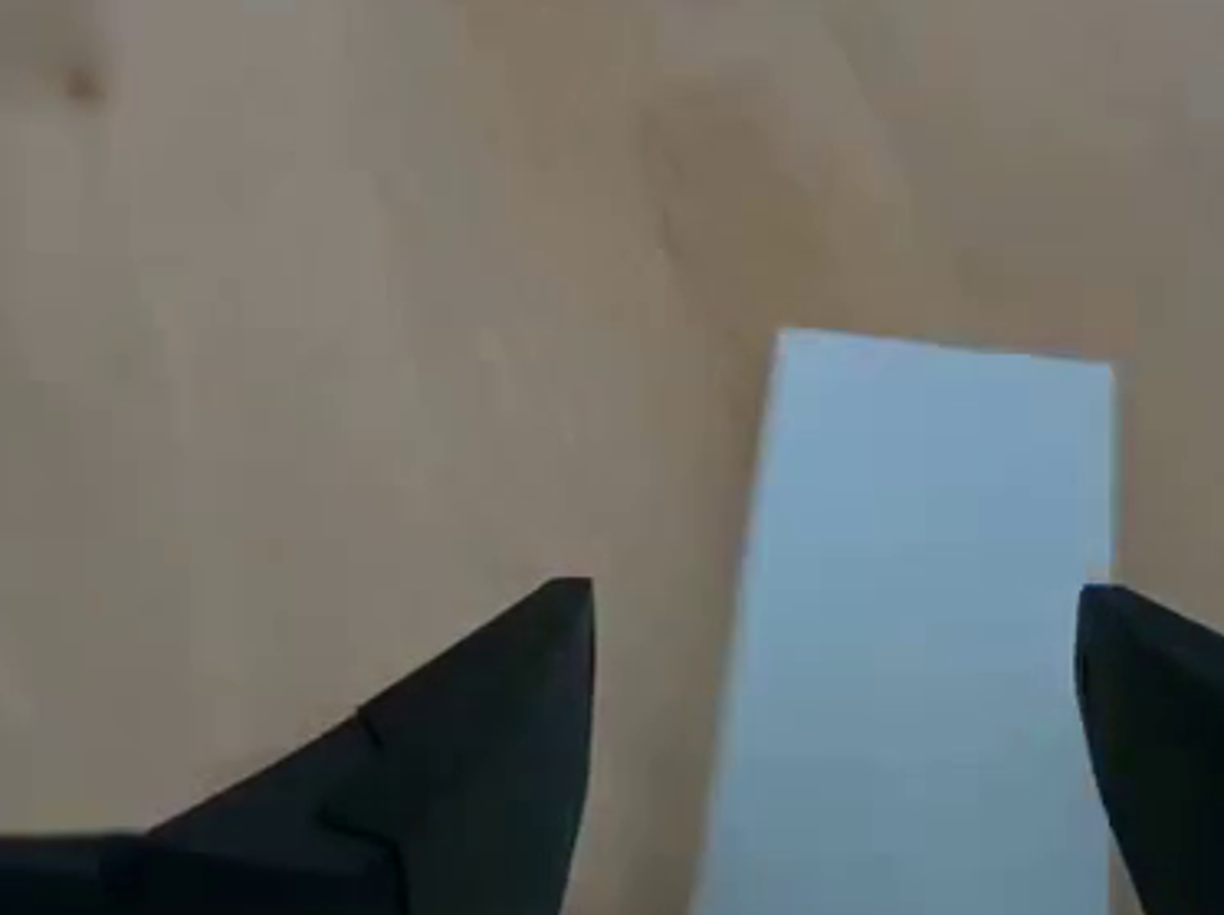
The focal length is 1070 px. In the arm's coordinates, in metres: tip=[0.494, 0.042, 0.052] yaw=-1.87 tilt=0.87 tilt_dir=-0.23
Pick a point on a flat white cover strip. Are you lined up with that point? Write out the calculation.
Flat white cover strip: at (930, 644)
Where the gripper would land if it went straight down: (828, 732)
Error right in the picture ≈ 0.014 m
Error up in the picture ≈ 0.012 m
Picture right, in the arm's axes = (cos(yaw), sin(yaw)) = (cos(-1.87), sin(-1.87)) = (-0.295, -0.956)
Picture up, in the arm's axes = (-sin(yaw), cos(yaw)) = (0.956, -0.295)
Move = error right × picture right + error up × picture up = 0.014 × (-0.295, -0.956) + 0.012 × (0.956, -0.295) = (0.007, -0.017) m
New position = tip + move = (0.494, 0.042) + (0.007, -0.017) = (0.501, 0.025) m
Length of the move = √(0.007² + (-0.017)²) = 0.018 m
Lined up (within 0.02 m)? 0.018 < 0.02, so yes
